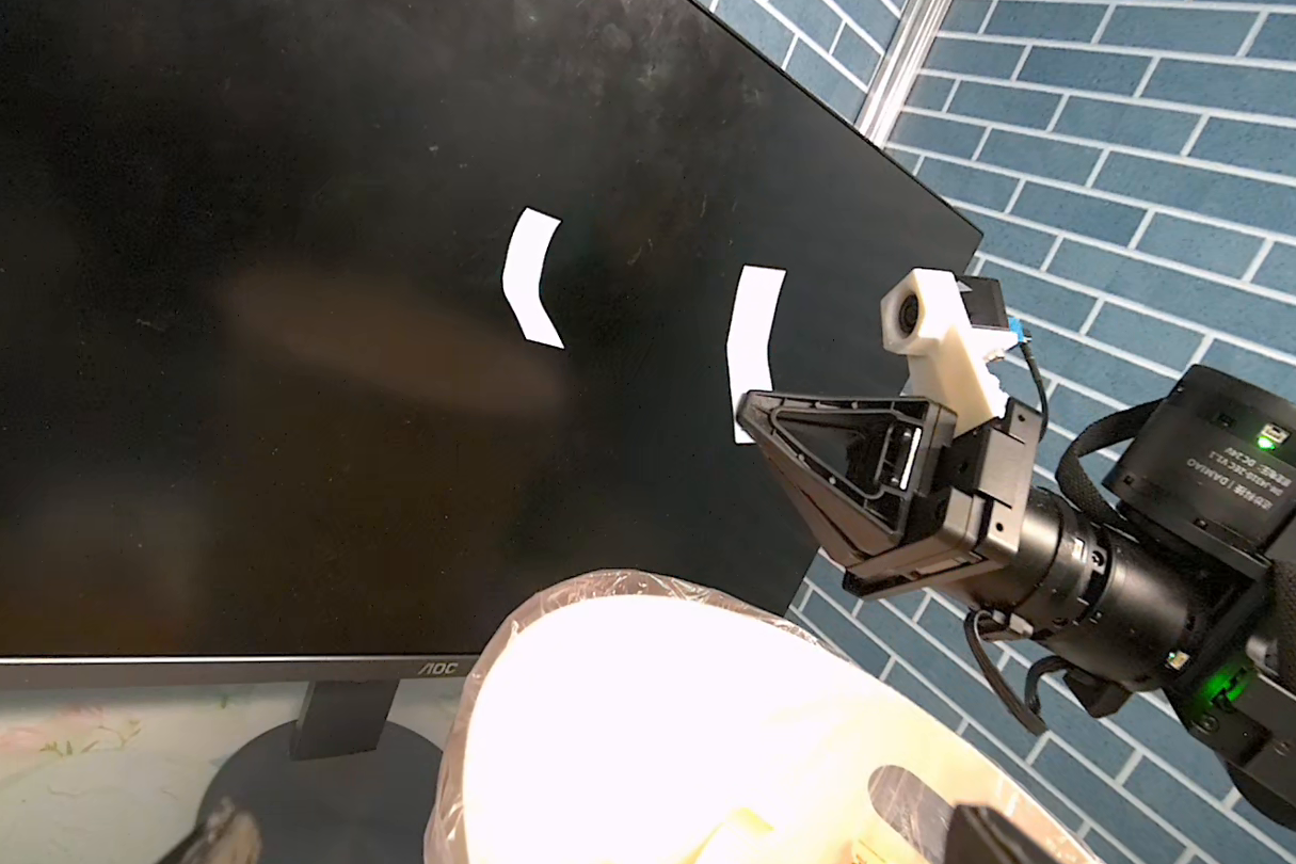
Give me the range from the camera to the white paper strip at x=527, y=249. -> 33.4cm
